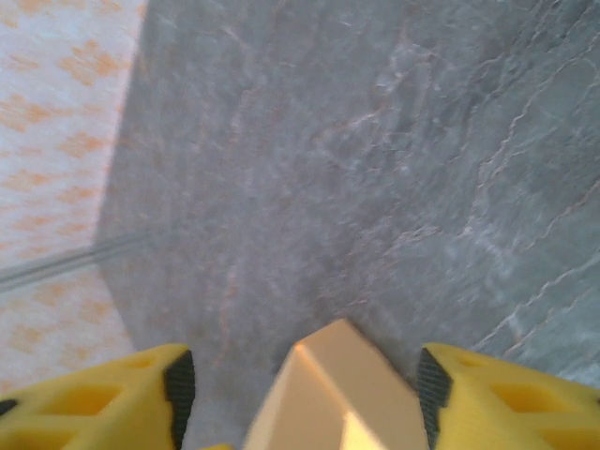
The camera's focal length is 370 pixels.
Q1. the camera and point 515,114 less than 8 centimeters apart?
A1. No

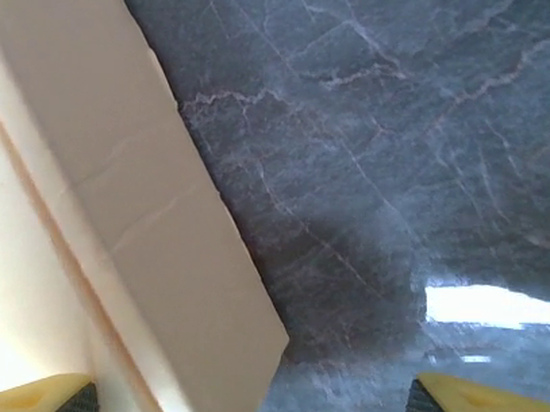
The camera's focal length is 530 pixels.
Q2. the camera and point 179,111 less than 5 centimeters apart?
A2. No

